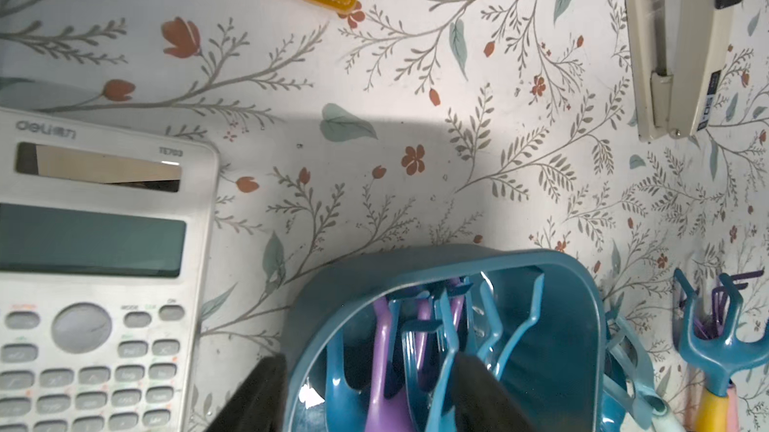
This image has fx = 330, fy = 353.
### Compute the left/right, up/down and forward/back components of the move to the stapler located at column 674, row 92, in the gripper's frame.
Right: 230 mm / up: 38 mm / forward: 183 mm.

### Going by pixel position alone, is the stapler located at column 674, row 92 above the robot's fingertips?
Yes.

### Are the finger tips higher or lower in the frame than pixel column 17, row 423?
Higher.

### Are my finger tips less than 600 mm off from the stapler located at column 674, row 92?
Yes.

